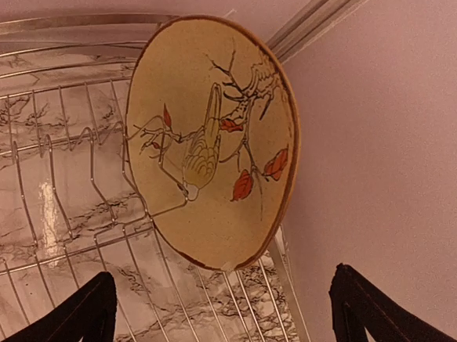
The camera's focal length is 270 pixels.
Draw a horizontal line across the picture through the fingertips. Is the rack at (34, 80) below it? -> No.
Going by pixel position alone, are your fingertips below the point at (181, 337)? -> No.
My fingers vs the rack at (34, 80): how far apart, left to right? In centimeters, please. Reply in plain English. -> Probably 21.5 cm left.
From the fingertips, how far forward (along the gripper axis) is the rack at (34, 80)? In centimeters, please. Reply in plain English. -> 20.9 cm from the fingertips.
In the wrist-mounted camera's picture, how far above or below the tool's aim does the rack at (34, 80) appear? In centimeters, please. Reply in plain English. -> 5.1 cm up in the tool frame.
